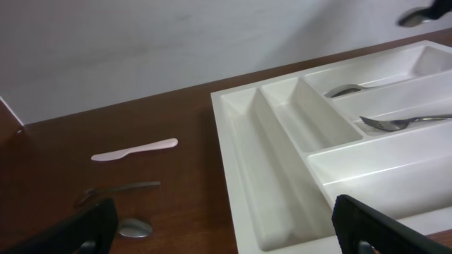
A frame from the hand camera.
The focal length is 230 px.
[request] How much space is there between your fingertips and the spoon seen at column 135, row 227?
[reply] 235 mm
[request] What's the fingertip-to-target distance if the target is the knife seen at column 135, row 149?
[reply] 370 mm
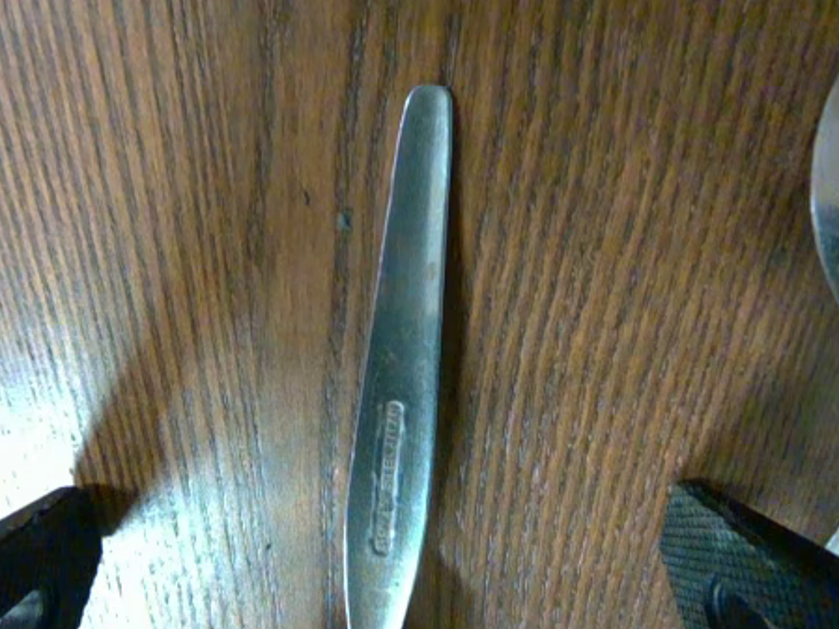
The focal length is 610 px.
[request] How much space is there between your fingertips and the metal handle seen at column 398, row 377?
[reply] 28 mm
